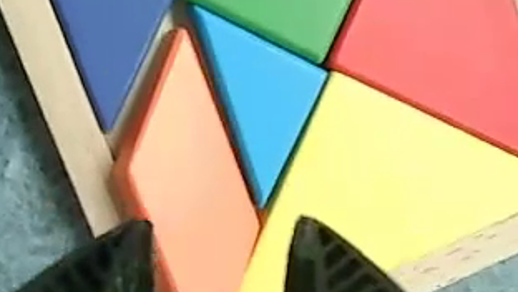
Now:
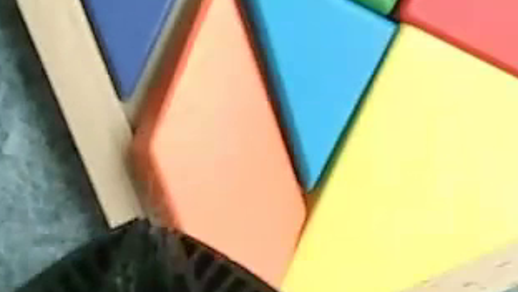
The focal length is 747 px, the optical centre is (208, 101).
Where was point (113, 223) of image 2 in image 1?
[97, 234]
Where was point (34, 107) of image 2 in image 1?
[30, 139]
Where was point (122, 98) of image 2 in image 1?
[104, 131]
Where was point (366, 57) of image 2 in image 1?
[304, 98]
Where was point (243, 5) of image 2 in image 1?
[202, 56]
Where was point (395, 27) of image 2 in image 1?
[327, 74]
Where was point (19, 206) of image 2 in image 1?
[17, 221]
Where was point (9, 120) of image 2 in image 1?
[10, 149]
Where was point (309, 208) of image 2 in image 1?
[262, 222]
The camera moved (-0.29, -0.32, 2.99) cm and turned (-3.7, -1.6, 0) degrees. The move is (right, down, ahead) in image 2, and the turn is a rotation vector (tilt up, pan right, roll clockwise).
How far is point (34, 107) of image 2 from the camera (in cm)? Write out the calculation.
Match in image 1: (30, 139)
Lens distortion: small
Without the rotation = (30, 139) rotated by (3.7, 1.6, 0) degrees = (52, 91)
Disparity in x = 52 - 34 = 18 px
Pixels from centre = 52 - 208 = -156 px
Depth = (focal length · move right - pixels from centre · move ahead) / disparity = (747 · (-0.29) - (-156) · 2.99) / 18 = (-216.63 - (-466.44)) / 18 = 249.81 / 18 = 13.9 cm
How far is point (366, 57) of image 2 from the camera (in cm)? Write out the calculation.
Match in image 1: (304, 98)
Lens distortion: small
Without the rotation = (304, 98) rotated by (3.7, 1.6, 0) degrees = (326, 50)
Disparity in x = 326 - 366 = -40 px
Pixels from centre = 326 - 208 = 118 px
Depth = (focal length · move right - pixels from centre · move ahead) / disparity = (747 · (-0.29) - 118 · 2.99) / (-40) = (-216.63 - 352.82) / (-40) = -569.45 / (-40) = 14.2 cm
